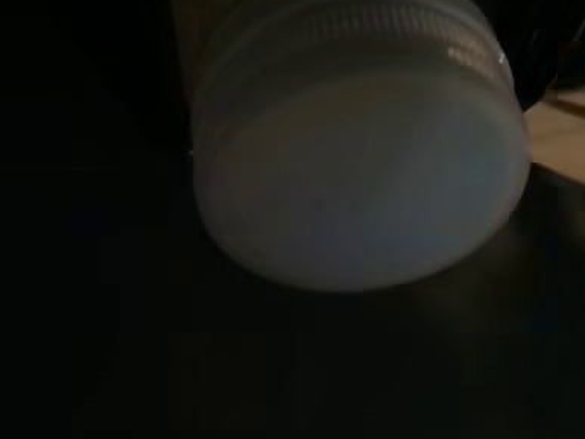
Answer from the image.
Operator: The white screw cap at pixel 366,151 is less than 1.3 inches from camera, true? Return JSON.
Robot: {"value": false}
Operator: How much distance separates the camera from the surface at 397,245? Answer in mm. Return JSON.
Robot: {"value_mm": 68}
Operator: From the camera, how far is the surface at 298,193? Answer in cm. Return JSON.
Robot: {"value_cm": 6.5}
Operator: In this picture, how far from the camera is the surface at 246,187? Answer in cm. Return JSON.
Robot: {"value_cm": 6.4}
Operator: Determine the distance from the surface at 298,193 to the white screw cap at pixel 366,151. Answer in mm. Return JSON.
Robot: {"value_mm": 8}
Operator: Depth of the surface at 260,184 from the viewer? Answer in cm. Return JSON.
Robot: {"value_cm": 6.4}
